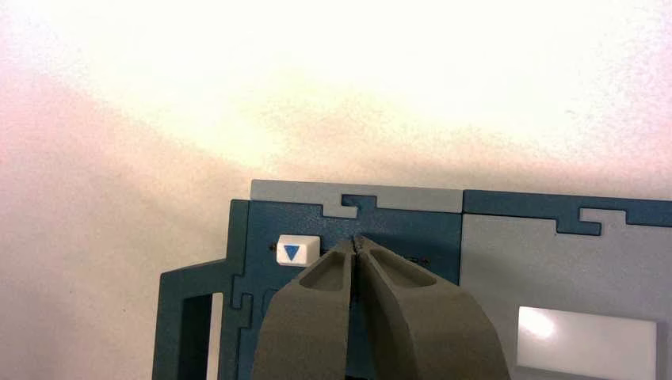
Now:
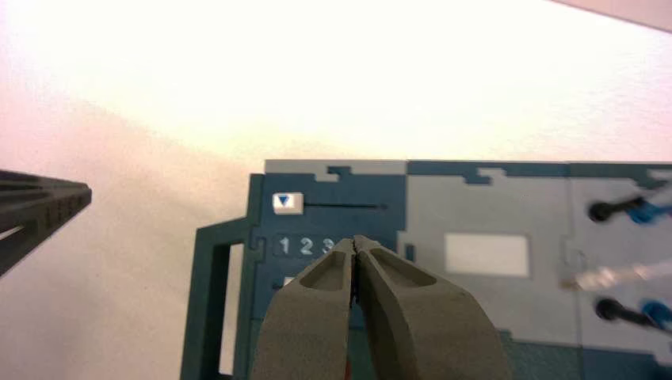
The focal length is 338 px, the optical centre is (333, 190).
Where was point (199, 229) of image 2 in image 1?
[163, 275]
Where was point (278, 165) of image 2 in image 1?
[269, 189]
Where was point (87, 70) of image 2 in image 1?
[43, 35]
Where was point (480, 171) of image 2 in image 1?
[586, 214]
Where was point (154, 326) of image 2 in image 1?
[137, 355]
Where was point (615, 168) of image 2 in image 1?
out of view
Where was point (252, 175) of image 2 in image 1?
[234, 199]
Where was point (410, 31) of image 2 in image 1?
out of view
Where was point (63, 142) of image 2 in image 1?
[22, 127]
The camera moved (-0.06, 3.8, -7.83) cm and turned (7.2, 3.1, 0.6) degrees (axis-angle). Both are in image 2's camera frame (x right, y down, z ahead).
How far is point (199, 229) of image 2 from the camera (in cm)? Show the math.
In image 1: (163, 275)
Lens distortion: small
Corrected for the turn = (163, 275) rotated by (-7.2, -3.1, -0.6) degrees = (133, 327)
Disparity in y = 327 - 229 = 98 px
Pixels from centre = 327 - 190 = 137 px
Depth = (focal length * move down - pixels from centre * move ahead) / disparity = (338 * 3.8 - 137 * (-7.83)) / 98 = (1284.4 - (-1072.71)) / 98 = 2357.11 / 98 = 24.1 cm
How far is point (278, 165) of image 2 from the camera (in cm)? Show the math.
In image 1: (269, 189)
Lens distortion: small
Corrected for the turn = (269, 189) rotated by (-7.2, -3.1, -0.6) degrees = (249, 233)
Disparity in y = 233 - 165 = 68 px
Pixels from centre = 233 - 190 = 43 px
Depth = (focal length * move down - pixels from centre * move ahead) / disparity = (338 * 3.8 - 43 * (-7.83)) / 68 = (1284.4 - (-336.69)) / 68 = 1621.09 / 68 = 23.8 cm
